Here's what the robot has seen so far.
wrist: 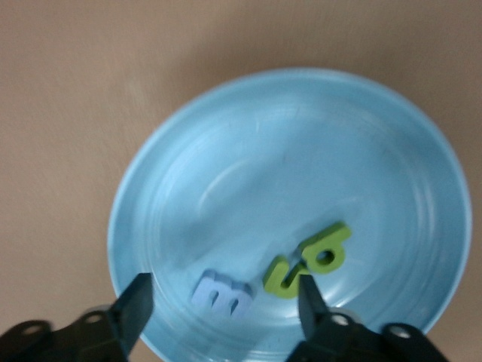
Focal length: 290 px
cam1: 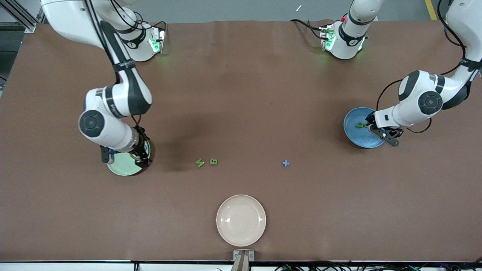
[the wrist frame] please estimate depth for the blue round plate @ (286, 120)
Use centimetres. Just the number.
15.8
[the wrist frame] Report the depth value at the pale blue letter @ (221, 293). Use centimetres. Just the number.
18.7
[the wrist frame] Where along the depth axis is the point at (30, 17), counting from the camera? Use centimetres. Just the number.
14.6
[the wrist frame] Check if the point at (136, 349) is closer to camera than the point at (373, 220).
no
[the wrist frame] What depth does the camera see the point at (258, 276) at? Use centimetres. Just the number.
18.8
